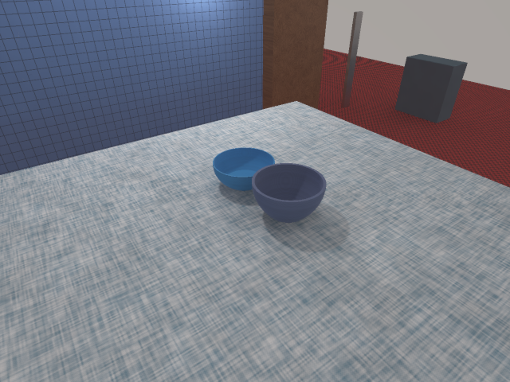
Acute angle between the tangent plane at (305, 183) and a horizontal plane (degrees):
68
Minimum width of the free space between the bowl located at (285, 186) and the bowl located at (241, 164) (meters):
0.006
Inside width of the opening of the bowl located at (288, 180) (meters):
0.112
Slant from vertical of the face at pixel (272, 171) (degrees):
7
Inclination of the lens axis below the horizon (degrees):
33
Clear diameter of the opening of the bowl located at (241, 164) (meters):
0.113
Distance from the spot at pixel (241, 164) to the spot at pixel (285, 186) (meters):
0.128
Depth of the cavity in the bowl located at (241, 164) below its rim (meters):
0.041
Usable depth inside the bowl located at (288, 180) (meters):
0.057
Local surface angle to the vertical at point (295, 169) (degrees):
7
